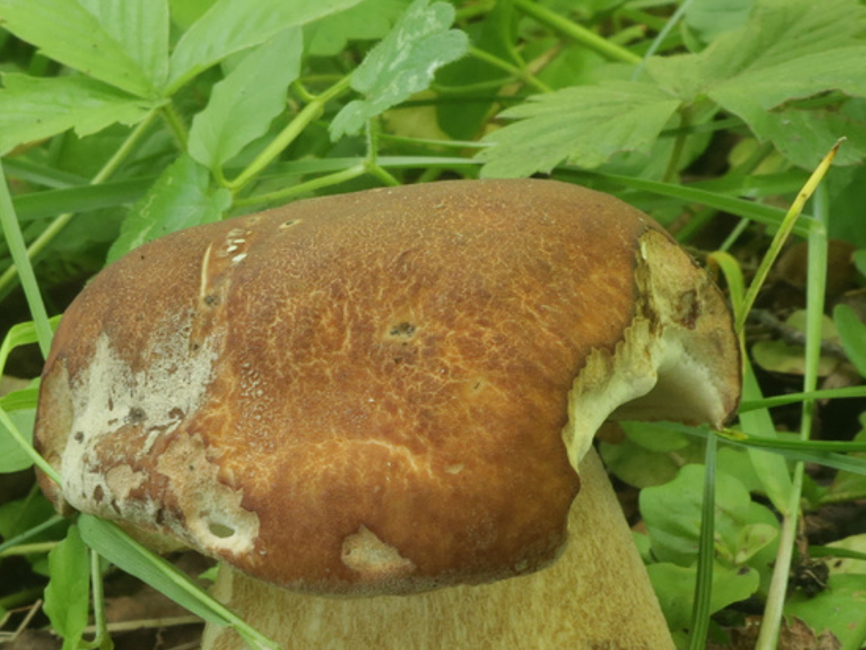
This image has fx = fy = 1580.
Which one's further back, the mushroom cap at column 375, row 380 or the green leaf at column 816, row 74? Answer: The green leaf
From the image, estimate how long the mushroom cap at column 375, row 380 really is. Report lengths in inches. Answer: About 3.4 inches
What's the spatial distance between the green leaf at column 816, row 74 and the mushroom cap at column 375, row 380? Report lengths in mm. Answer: About 107 millimeters
